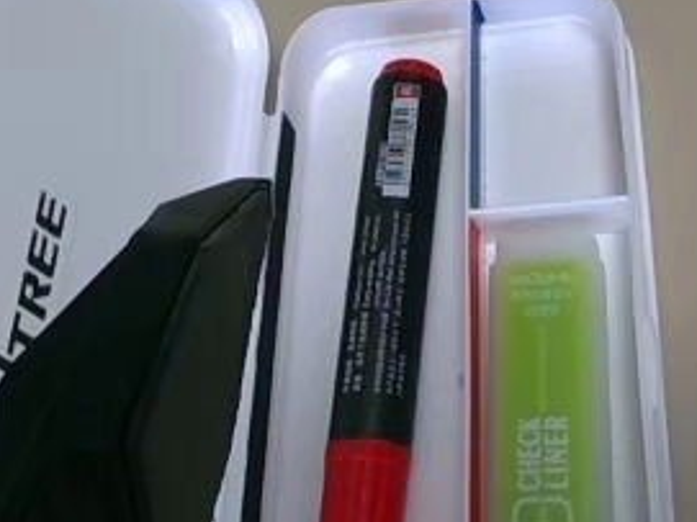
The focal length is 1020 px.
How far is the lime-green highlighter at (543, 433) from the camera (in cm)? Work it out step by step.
Actual size ≈ 2.5 cm
Edges: (481, 435), (607, 432)
Size in pixels = √((607 - 481)² + (435 - 432)²) = 126 px
Distance from the camera = focal length × actual size / size in pixels = 1020 × 2.5 / 126 = 20.2 cm
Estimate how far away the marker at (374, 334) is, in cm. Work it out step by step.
Actual size ≈ 1.6 cm
Edges: (342, 331), (419, 340)
Size in pixels = √((419 - 342)² + (340 - 331)²) = 78 px
Distance from the camera = focal length × actual size / size in pixels = 1020 × 1.6 / 78 = 20.9 cm
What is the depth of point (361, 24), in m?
0.25
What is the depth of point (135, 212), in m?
0.21
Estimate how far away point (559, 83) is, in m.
0.24
